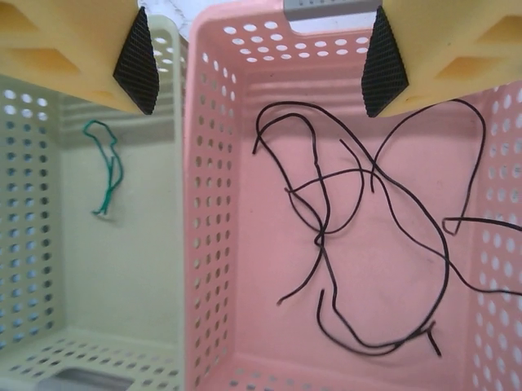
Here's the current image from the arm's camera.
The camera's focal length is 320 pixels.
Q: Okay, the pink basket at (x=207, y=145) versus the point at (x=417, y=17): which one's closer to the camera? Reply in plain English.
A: In the depth comparison of the pink basket at (x=207, y=145) and the point at (x=417, y=17), the closer one is the point at (x=417, y=17).
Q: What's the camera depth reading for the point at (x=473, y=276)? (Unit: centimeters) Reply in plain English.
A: Seen from the camera, the point at (x=473, y=276) lies at a depth of 23.1 centimetres.
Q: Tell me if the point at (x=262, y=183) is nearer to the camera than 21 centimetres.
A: No
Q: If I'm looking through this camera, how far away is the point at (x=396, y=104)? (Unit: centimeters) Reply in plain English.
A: From where the picture was taken, the point at (x=396, y=104) is about 8.1 centimetres away.
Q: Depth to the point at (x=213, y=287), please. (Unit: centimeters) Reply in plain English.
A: From the viewpoint of this photo, the point at (x=213, y=287) is 25.5 centimetres away.
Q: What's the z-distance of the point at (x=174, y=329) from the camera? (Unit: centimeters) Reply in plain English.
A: Looking through the camera, the point at (x=174, y=329) is about 31.3 centimetres away.
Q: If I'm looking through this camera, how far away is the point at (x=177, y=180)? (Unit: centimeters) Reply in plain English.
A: By my estimate, the point at (x=177, y=180) is 21.8 centimetres from the camera.
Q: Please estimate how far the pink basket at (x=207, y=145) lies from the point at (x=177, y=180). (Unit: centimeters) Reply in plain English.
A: The real-world distance between the pink basket at (x=207, y=145) and the point at (x=177, y=180) is approximately 3.8 centimetres.
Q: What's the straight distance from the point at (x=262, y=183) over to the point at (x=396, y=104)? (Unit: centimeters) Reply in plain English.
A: The 3D distance between the point at (x=262, y=183) and the point at (x=396, y=104) comes to 20.6 centimetres.
